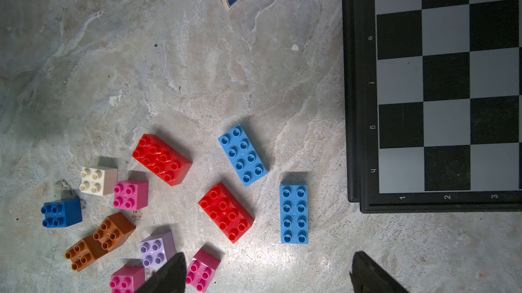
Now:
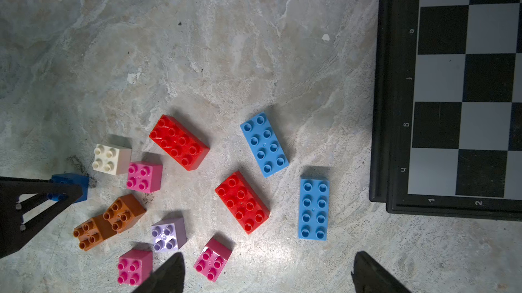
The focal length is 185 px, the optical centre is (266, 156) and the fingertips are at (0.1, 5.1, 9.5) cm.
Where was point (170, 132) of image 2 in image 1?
[152, 150]
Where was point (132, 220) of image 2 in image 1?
[121, 238]
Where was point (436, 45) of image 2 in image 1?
[394, 49]
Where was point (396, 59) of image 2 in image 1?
[357, 65]
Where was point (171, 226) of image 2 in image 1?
[158, 241]
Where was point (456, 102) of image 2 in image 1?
[417, 102]
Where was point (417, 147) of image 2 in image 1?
[384, 148]
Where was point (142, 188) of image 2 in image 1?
[128, 206]
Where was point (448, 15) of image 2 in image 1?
[403, 20]
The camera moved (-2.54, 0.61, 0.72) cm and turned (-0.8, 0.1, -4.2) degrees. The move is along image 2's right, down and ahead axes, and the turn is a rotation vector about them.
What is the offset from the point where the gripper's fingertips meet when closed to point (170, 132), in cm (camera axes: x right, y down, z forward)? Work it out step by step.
Match in image 1: (152, 150)
Lens distortion: small
Without the rotation = (152, 150) rotated by (0.8, -0.1, 4.2) degrees = (152, 139)
Disparity in x = 152 − 170 = -18 px
Pixels from centre = 152 − 266 = -114 px
Depth = (focal length × move right − pixels from centre × move ahead) / disparity = (185 × (-2.54) − (-114) × 0.72) / (-18) = (-469.9 − (-82.08)) / (-18) = -387.82 / (-18) = 21.5 cm
Right of the camera ≈ -11.1 cm
Down from the camera ≈ -2.6 cm
Offset = (right, down, depth) − fingertips = (-11.1, -2.6, 21.5) − (0.1, 5.1, 9.5) = (-11.2, -7.7, 12.0) cm
Between the fingers? no
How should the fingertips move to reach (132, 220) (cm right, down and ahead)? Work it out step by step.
Match in image 1: (121, 238)
Lens distortion: small
Without the rotation = (121, 238) rotated by (0.8, -0.1, 4.2) degrees = (116, 224)
Disparity in x = 116 − 132 = -16 px
Pixels from centre = 116 − 266 = -150 px
Depth = (focal length × move right − pixels from centre × move ahead) / disparity = (185 × (-2.54) − (-150) × 0.72) / (-16) = (-469.9 − (-108)) / (-16) = -361.9 / (-16) = 22.6 cm
Right of the camera ≈ -16.5 cm
Down from the camera ≈ 7.4 cm
Offset = (right, down, depth) − fingertips = (-16.5, 7.4, 22.6) − (0.1, 5.1, 9.5) = (-16.6, 2.3, 13.1) cm
Between the fingers? no
